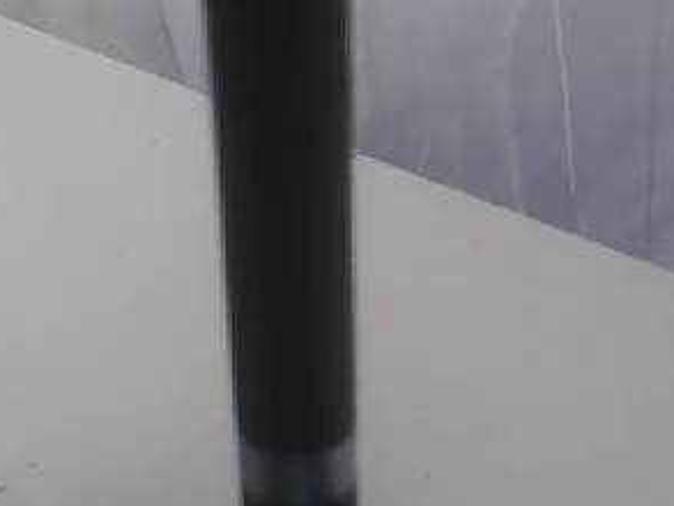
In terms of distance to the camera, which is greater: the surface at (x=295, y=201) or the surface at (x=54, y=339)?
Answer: the surface at (x=54, y=339)
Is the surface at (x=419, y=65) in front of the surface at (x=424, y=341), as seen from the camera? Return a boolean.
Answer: false
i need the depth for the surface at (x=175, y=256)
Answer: 20.8 inches
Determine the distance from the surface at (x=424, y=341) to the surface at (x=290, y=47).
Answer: 14.8 inches
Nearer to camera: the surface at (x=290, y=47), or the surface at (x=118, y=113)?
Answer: the surface at (x=290, y=47)
